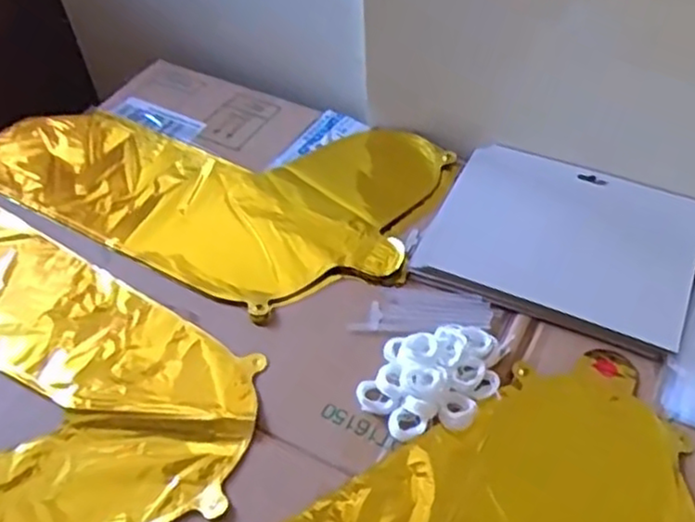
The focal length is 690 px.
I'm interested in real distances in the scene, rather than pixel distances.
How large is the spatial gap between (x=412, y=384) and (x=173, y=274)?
0.725 ft

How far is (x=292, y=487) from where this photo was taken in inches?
17.35

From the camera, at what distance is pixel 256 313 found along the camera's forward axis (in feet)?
1.753

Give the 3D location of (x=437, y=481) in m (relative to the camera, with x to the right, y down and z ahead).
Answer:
(0.058, 0.141, 0.443)

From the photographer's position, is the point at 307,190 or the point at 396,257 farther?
the point at 307,190

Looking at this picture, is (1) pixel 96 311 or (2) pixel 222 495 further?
(1) pixel 96 311

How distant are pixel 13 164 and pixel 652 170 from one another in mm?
621

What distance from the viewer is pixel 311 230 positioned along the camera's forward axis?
59.1 centimetres

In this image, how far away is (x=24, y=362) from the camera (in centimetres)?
53.2

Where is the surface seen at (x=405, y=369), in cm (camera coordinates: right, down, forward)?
(4.0, 7.5, 48.1)

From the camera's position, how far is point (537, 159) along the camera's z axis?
2.015 feet

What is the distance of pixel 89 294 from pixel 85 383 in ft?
0.279

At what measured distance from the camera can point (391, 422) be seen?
467 millimetres

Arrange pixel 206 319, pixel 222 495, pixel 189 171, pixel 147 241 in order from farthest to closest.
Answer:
pixel 189 171
pixel 147 241
pixel 206 319
pixel 222 495

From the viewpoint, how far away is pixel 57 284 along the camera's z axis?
565 mm

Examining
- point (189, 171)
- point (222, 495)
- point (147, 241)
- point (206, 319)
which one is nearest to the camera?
point (222, 495)

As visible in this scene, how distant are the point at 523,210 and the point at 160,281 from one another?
1.022 feet

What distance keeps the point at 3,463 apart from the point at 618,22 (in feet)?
1.985

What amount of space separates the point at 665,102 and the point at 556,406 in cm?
34.2

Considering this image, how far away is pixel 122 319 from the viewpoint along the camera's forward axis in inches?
21.14

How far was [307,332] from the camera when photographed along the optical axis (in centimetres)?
52.6

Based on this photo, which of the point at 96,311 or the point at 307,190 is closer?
the point at 96,311

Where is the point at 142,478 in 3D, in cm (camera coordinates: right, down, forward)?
(-13.1, 13.9, 45.0)
